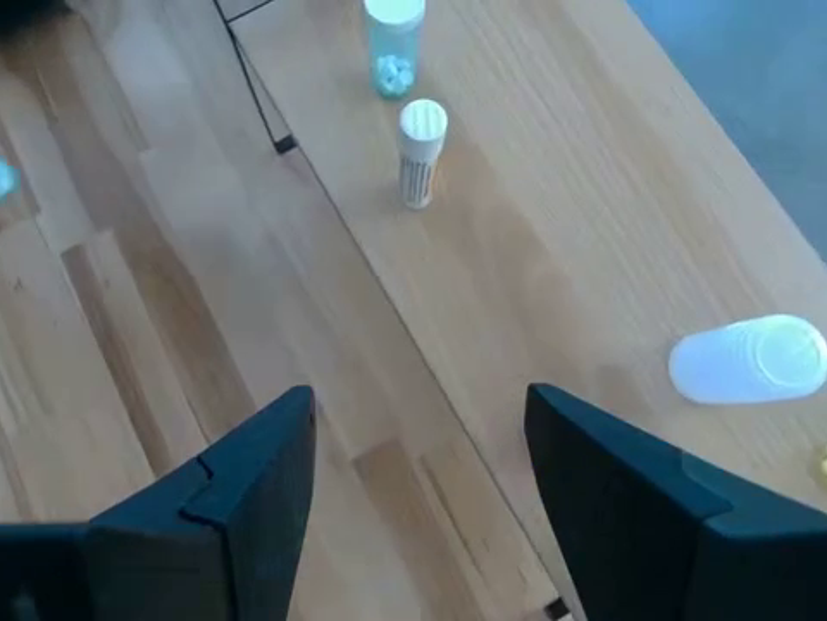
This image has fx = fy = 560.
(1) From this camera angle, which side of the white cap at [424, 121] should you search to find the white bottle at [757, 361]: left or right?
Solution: right
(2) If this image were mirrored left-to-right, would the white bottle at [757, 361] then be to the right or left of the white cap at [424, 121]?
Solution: left
